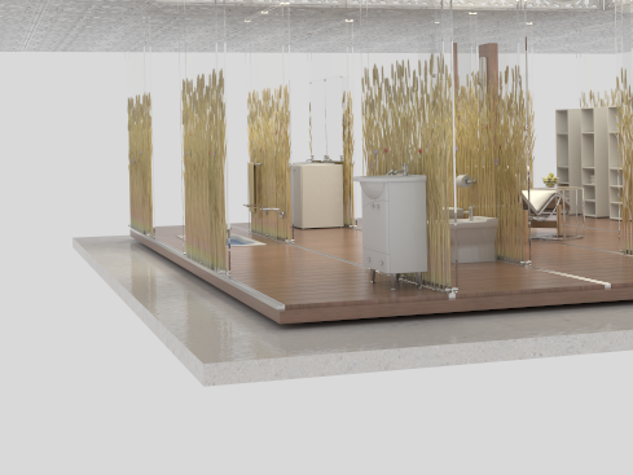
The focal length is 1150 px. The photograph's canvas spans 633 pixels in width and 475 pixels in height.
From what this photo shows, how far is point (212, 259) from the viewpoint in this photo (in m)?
9.86

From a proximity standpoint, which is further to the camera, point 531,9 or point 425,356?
point 531,9

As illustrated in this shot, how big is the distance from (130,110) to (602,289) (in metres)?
8.10

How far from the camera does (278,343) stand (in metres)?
7.31

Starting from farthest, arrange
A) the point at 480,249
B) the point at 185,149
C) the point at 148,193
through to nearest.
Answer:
the point at 148,193
the point at 185,149
the point at 480,249

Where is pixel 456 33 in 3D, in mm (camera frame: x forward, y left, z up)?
(10847, -1338, 1954)

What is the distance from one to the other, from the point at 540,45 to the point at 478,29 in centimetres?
1128

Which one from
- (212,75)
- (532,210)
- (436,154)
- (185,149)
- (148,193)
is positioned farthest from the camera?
(148,193)

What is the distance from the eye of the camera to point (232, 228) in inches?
583

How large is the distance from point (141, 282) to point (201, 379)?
3.98 meters

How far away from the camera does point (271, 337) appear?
7557mm

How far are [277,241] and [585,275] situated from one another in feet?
14.7

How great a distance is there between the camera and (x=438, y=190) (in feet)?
26.9

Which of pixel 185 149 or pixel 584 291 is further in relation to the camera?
pixel 185 149

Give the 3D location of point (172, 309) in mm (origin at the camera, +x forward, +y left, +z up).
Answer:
(8877, 1097, -550)

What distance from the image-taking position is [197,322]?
27.0ft

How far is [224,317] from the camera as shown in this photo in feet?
27.7

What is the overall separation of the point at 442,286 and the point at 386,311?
1.65 ft

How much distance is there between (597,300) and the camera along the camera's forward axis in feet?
27.7

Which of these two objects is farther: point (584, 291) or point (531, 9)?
point (531, 9)

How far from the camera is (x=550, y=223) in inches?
499

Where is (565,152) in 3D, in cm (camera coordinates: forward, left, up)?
(1614, -352, 121)

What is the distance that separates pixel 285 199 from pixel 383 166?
3.20 meters
